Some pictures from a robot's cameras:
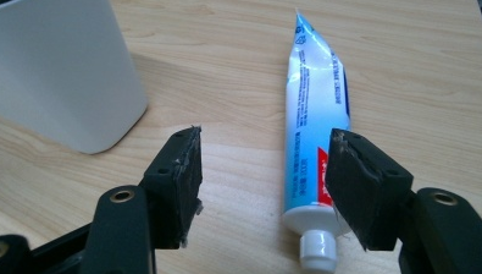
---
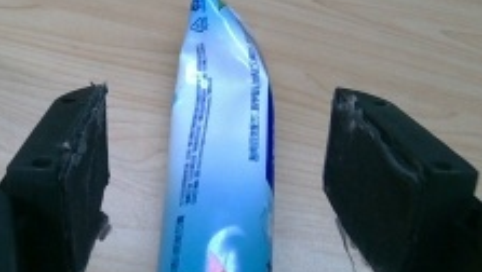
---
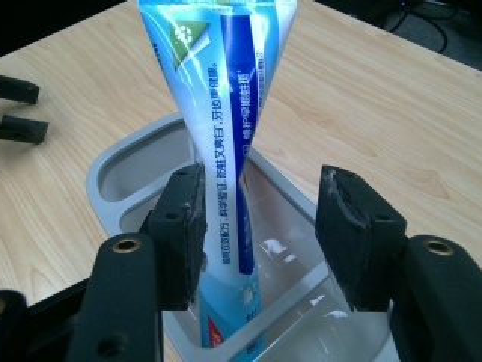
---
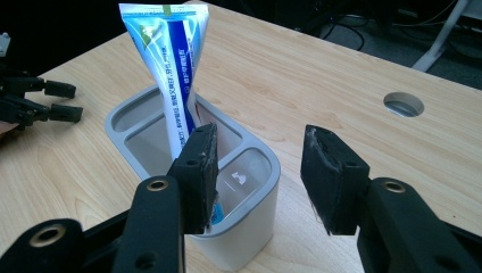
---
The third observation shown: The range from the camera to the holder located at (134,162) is 17 centimeters.
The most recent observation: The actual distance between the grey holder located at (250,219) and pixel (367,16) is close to 193 centimeters.
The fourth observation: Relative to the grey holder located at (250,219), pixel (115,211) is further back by 12 centimeters.
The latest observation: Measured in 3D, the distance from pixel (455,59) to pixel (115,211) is 172 centimeters.
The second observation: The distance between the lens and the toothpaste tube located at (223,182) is 17 centimeters.
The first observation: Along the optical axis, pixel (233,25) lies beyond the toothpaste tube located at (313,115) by 13 centimeters.
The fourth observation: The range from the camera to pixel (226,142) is 20 centimeters.
